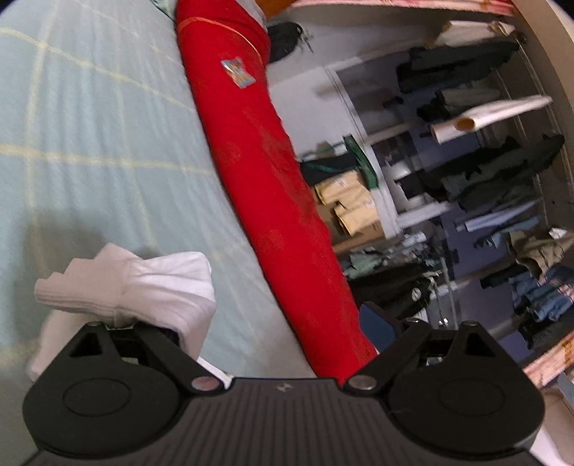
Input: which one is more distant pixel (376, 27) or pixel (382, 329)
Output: pixel (376, 27)
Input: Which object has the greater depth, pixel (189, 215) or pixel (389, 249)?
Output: pixel (389, 249)
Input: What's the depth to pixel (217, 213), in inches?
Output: 17.1
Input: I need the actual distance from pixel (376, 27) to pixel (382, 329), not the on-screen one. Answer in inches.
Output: 92.4
